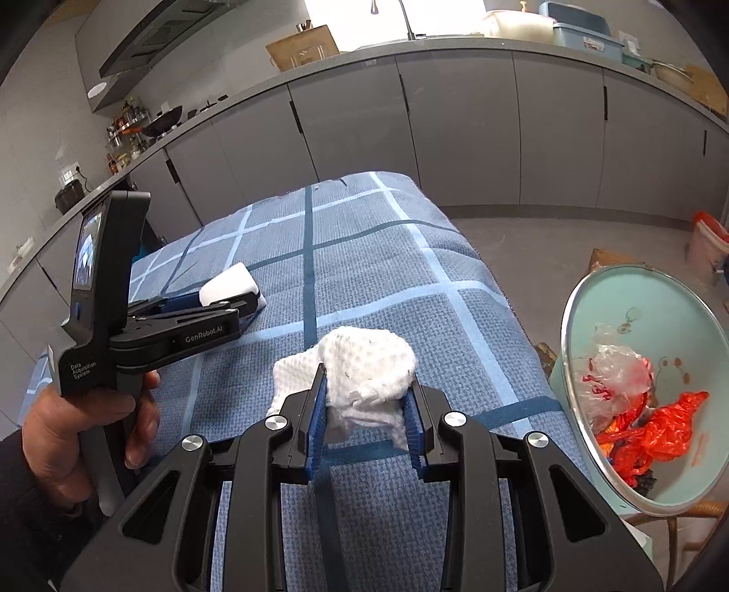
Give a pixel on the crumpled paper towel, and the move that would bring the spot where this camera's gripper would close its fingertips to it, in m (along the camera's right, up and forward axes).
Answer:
(365, 376), offset (0.001, 0.006, -0.020)

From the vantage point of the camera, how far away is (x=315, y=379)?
0.11 metres

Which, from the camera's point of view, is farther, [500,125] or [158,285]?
[500,125]

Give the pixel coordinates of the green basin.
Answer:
[693,314]

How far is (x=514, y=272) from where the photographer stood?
34.65 inches

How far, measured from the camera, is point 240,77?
1210 mm

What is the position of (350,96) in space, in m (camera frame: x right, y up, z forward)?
(-0.037, 0.748, 0.847)

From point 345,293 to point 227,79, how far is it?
1.89m

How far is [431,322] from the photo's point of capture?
0.18 m

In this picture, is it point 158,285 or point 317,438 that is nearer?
point 317,438

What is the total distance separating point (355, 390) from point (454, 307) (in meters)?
0.11

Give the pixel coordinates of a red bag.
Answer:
(661, 431)

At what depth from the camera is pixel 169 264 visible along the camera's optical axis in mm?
367

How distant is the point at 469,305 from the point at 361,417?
116mm

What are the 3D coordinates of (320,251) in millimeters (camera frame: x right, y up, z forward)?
(-40, 48, 280)

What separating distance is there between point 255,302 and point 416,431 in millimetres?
188

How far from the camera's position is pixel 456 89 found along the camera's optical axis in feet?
2.46

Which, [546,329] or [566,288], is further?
[566,288]

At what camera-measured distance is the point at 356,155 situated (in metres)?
1.02

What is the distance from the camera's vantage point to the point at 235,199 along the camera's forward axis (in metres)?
1.27
